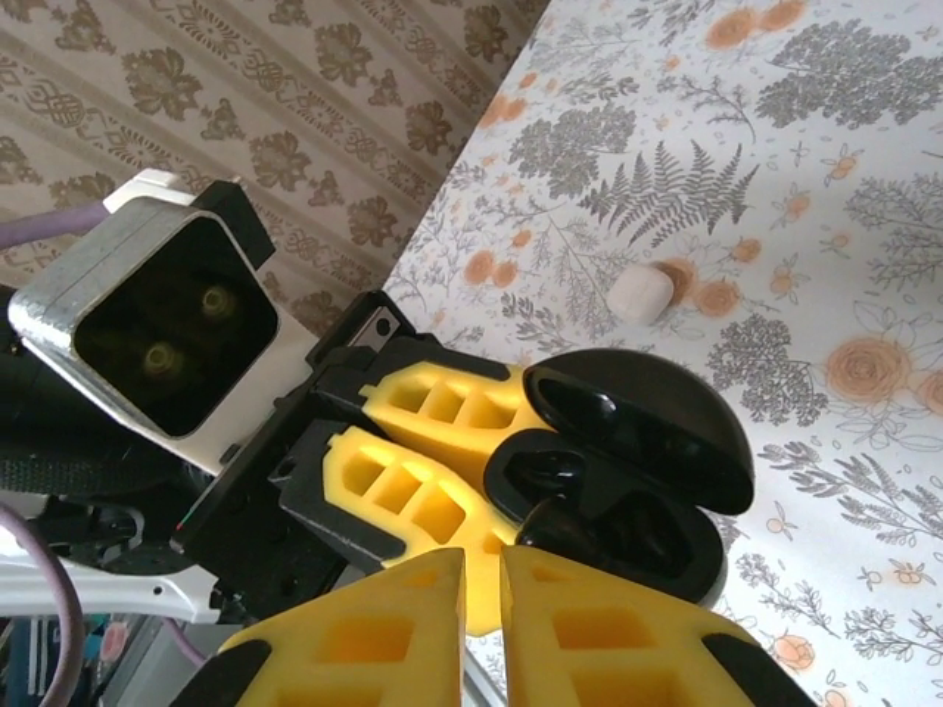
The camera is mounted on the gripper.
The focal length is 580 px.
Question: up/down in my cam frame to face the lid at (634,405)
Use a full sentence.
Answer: To face the lid at (634,405) head-on, the arm should shift in its camera frame up.

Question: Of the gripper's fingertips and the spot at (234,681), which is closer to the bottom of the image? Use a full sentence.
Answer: The spot at (234,681) is nearer the bottom of the image than the gripper's fingertips.

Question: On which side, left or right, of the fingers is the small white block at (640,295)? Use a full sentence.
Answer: To grasp the small white block at (640,295), the jaws have to slide right.

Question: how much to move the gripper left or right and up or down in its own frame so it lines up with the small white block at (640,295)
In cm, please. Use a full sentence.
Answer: To line the gripper up with the small white block at (640,295) in its own frame, it should move 12.3cm to the right and 7.0cm down.

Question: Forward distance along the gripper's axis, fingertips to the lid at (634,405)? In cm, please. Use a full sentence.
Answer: Along the gripper's pointing direction, the lid at (634,405) lies ahead of the fingertips by 2.0cm.

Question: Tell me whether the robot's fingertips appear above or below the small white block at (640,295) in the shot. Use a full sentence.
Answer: The robot's fingertips appear below the small white block at (640,295) in the shot.

